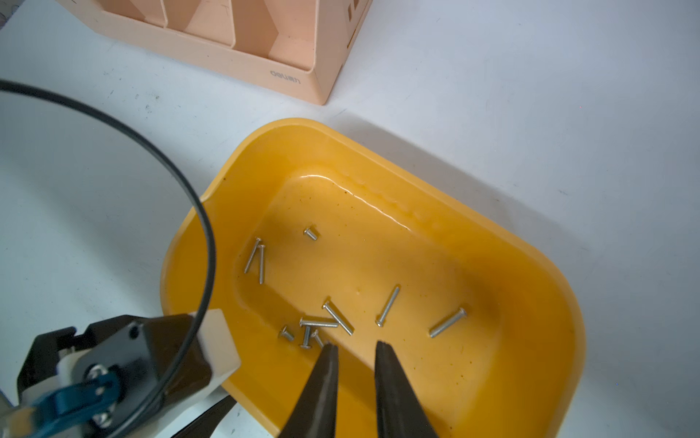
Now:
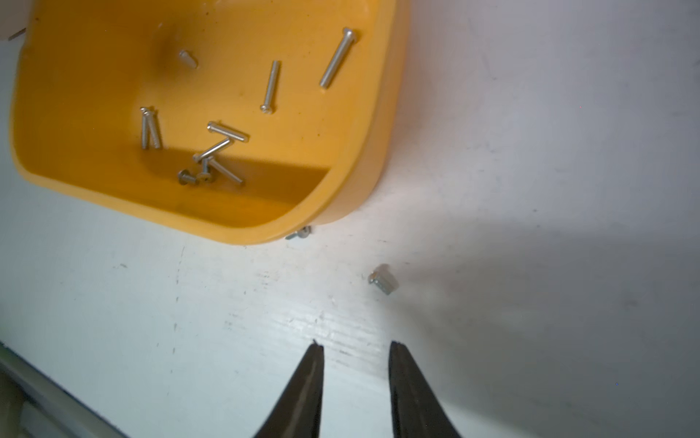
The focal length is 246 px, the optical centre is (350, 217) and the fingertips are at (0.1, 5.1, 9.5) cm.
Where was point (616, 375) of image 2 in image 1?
out of view
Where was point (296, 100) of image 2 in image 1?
[404, 327]
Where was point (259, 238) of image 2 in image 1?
out of view
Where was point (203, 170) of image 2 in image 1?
[305, 339]
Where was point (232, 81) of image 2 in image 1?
[351, 271]
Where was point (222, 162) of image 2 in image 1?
[321, 336]
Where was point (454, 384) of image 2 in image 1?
out of view
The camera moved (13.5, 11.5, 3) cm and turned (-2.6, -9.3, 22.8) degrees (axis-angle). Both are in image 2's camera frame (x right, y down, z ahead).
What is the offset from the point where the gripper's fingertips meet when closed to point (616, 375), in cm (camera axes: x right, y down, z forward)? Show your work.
In image 1: out of view, so can't triangulate
Depth ≈ 10.1 cm
Right of the camera ≈ 11.0 cm
Down from the camera ≈ 6.1 cm
From the fingertips = (right, down, depth) - fingertips = (11.0, 6.1, 10.1) - (0.1, 5.1, 9.5) = (10.9, 1.0, 0.6) cm
Between the fingers? no
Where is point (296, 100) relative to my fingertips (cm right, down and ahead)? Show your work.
In image 1: (404, 327)
Lens distortion: small
Without the rotation = (404, 327) rotated by (2.6, 9.3, -22.8) degrees = (484, 282)
Shift in x = 484 - 296 = 188 px
Pixels from centre = 484 - 350 = 134 px
Depth = (focal length * move right - pixels from centre * move ahead) / shift = (246 * 13.5 - 134 * 3) / 188 = (3321 - 402) / 188 = 2919 / 188 = 15.5 cm
Right of the camera ≈ -3.4 cm
Down from the camera ≈ -6.9 cm
From the fingertips = (right, down, depth) - fingertips = (-3.4, -6.9, 15.5) - (0.1, 5.1, 9.5) = (-3.5, -12.0, 6.0) cm
Between the fingers? no
